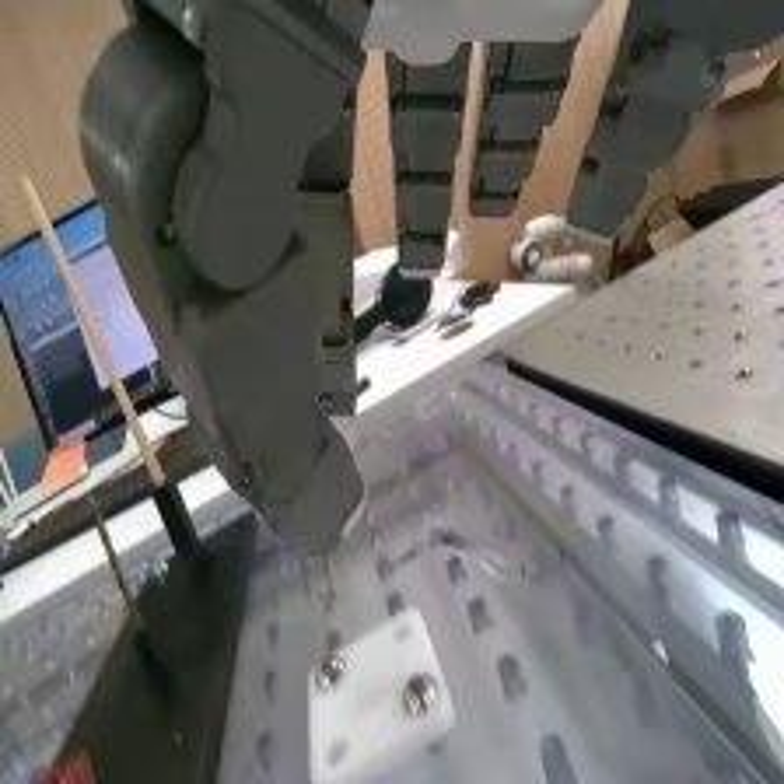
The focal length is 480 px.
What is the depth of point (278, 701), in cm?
16.3
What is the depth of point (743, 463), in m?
0.166
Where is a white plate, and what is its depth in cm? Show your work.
Location: (383, 705)
Opposite edges: (308, 742), (438, 666)
Apparent size = √((438 - 308)² + (742 - 666)²) = 151 px
Physical size ≈ 4.0 cm
Depth = focal length × physical size / apparent size = 480 × 4.0 / 151 = 12.7 cm
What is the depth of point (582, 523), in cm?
17.0
